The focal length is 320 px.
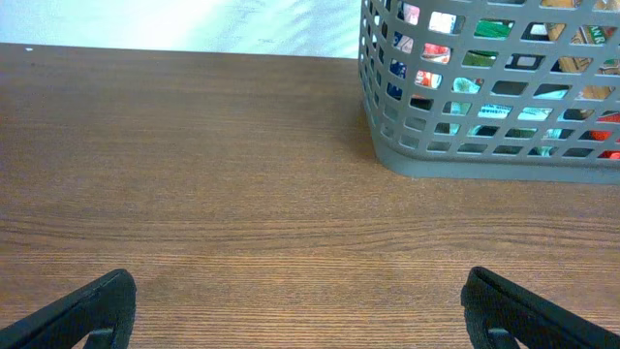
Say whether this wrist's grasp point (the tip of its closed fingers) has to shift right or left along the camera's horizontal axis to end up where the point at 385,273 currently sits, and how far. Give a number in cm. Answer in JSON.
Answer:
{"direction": "right", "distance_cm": 6.2}

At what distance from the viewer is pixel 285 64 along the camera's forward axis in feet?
1.82

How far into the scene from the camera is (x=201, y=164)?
0.35 m

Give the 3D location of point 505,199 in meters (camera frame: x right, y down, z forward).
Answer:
(0.208, 0.025, 0.335)

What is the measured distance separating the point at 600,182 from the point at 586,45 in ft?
0.70

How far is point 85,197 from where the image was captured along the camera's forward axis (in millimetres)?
303

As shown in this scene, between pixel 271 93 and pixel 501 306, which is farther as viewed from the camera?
pixel 271 93

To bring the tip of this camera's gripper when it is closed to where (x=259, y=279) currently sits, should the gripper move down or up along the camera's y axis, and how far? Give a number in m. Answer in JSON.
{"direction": "down", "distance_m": 0.050}

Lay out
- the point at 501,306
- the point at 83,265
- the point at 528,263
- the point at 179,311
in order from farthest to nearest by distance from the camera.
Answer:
the point at 528,263
the point at 83,265
the point at 179,311
the point at 501,306

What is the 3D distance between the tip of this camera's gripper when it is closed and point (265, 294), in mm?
162

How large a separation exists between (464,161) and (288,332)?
0.804 ft

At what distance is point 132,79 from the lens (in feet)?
1.59

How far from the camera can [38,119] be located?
392mm

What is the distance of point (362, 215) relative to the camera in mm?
307

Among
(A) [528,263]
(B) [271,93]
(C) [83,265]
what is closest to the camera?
(C) [83,265]

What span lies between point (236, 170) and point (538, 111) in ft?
0.98

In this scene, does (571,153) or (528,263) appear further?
(571,153)

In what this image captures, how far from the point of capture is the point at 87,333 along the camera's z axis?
65mm

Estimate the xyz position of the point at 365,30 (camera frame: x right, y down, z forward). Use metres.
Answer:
(0.065, -0.174, 0.377)

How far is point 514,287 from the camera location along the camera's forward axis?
77 mm

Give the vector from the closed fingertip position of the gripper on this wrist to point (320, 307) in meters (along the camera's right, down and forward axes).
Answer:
(0.008, 0.066, 0.141)

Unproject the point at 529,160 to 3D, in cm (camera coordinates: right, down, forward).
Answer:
(22.9, -1.6, 32.7)

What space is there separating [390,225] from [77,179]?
320mm

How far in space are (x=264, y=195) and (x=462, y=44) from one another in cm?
21.6

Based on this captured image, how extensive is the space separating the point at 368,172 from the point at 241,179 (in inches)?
5.53

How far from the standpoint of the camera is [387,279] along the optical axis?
0.26m
